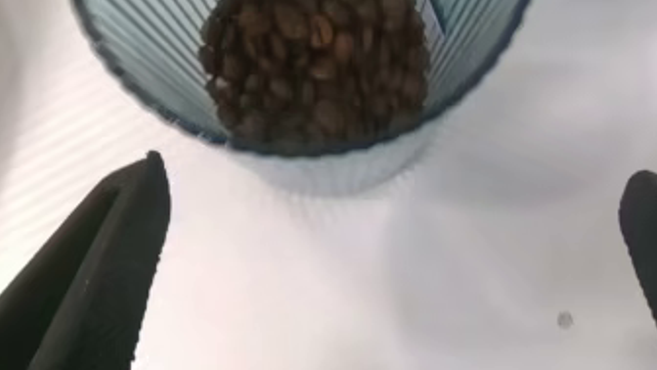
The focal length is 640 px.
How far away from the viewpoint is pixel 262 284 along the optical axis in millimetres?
196

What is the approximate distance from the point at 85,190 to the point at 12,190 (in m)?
0.023

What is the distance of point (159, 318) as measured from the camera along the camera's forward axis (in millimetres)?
195

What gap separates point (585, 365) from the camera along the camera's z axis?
0.618ft

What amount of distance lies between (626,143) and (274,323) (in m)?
0.124

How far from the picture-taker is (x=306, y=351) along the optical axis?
19.2 cm

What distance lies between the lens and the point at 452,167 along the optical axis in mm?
199

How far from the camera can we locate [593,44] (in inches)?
8.02

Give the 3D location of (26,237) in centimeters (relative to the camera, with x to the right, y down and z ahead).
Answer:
(-9.4, 1.7, 20.1)

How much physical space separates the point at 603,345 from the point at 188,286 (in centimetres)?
12.8

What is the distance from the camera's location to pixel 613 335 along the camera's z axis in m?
0.189

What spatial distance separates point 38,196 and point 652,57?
20.1cm

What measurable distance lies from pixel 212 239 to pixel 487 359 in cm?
9.2

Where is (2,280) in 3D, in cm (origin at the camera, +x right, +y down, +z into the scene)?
(-10.1, 3.0, 19.9)

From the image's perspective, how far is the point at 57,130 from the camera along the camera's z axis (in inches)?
8.07

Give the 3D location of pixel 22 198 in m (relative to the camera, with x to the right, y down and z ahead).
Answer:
(-0.096, 0.004, 0.202)

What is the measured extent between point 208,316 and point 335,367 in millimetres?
42

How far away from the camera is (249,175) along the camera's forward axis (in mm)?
200
